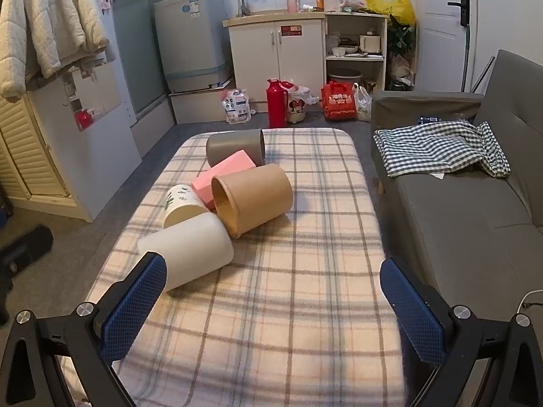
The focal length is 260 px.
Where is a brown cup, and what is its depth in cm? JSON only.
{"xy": [250, 197], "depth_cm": 31.4}
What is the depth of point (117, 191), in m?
1.371
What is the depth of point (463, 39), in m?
1.021
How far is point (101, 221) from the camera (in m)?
1.156
